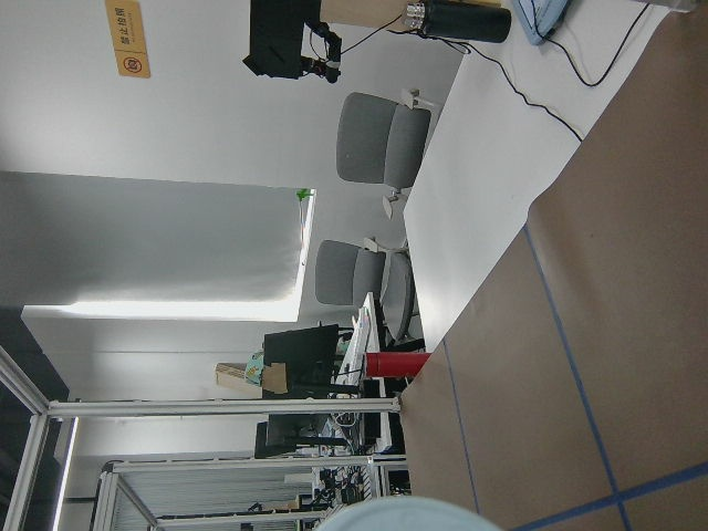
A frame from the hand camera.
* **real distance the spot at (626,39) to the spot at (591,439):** 22.0 inches
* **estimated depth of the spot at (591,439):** 24.8 inches
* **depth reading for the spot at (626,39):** 28.9 inches
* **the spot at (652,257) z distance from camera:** 21.4 inches
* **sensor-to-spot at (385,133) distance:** 98.5 inches
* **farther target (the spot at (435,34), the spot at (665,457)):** The spot at (435,34)
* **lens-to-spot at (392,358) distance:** 52.8 inches
